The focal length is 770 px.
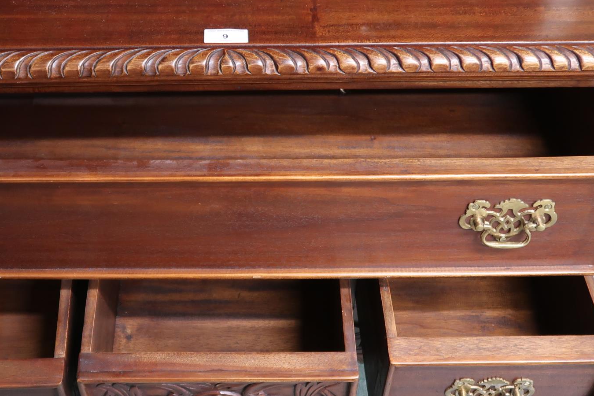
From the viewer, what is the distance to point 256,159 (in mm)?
747

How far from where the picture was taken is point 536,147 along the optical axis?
0.93 metres

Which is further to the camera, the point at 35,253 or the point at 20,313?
the point at 20,313

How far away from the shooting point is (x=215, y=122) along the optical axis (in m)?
0.92

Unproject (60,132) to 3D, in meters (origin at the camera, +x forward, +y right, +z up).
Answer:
(0.89, -0.28, 0.08)

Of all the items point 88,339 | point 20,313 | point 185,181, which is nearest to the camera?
point 185,181

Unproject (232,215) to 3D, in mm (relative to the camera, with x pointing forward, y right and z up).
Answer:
(762, -64, -17)

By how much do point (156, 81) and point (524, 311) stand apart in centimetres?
62

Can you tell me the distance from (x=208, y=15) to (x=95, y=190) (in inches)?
7.9

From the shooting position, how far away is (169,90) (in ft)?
2.41

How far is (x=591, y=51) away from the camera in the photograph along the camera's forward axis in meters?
0.72

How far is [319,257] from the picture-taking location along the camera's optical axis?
821 millimetres

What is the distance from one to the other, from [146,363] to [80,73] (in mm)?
335

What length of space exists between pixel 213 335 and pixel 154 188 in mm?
364

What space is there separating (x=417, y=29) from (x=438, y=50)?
0.04m

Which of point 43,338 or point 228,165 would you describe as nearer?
point 228,165

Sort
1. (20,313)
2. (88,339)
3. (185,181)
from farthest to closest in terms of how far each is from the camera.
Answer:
(20,313)
(88,339)
(185,181)

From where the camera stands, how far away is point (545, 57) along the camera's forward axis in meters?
0.71

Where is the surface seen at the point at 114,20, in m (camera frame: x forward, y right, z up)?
(0.72, -0.18, 0.17)

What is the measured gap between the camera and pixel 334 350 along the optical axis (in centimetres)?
100

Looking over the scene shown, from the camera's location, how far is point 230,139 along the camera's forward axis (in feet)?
2.96

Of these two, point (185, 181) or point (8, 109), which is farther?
point (8, 109)

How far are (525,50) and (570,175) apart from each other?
0.12 m
